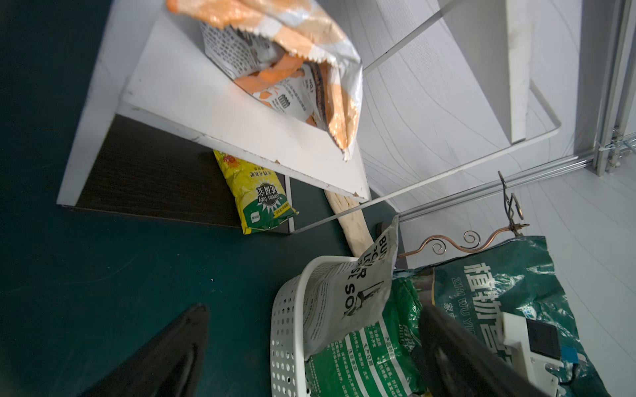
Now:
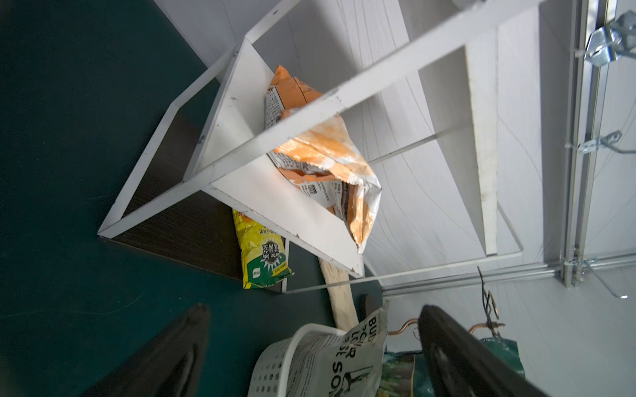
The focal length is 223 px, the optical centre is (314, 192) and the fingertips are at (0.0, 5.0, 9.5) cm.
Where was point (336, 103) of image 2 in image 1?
out of view
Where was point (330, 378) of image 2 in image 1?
[344, 300]
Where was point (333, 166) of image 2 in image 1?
[279, 32]
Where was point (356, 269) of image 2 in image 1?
[360, 193]
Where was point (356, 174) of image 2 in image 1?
[321, 46]
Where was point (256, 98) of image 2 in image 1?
out of view
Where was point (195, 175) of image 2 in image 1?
[93, 88]
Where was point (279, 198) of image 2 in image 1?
[244, 120]
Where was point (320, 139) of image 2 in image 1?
out of view
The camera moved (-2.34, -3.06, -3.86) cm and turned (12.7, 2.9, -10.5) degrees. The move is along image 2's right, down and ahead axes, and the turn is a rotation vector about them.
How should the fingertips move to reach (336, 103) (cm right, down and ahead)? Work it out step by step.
Match in image 1: out of view, so can't triangulate
Estimated depth ≈ 10.3 cm
Right of the camera ≈ 1.0 cm
Down from the camera ≈ -3.9 cm
From the fingertips = (right, down, depth) − fingertips = (1.0, -3.9, 10.3) − (0.0, 5.0, 9.5) = (1.0, -8.9, 0.8) cm
Is that point where the fingertips would close? no
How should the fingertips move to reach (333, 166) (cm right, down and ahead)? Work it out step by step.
Match in image 1: (279, 32)
Lens distortion: small
Without the rotation = (279, 32) rotated by (-12.7, -2.9, 10.5) degrees = (295, 93)
Shift in y = 93 − 166 = -73 px
Pixels from centre = 93 − 192 = -99 px
Depth = (focal length × move down − pixels from centre × move ahead) ÷ shift = (223 × (-3.06) − (-99) × (-3.86)) ÷ (-73) = (-682.38 − 382.14) ÷ (-73) = -1064.52 ÷ (-73) = 14.6 cm
Right of the camera = (x − centre x) × depth ÷ focal length = (333 − 314) × 14.6 ÷ 223 = 1.2 cm
Down from the camera = (y − centre y) × depth ÷ focal length = (166 − 192) × 14.6 ÷ 223 = -1.7 cm
From the fingertips = (right, down, depth) − fingertips = (1.2, -1.7, 14.6) − (0.0, 5.0, 9.5) = (1.2, -6.7, 5.1) cm
Is that point where the fingertips would close? no
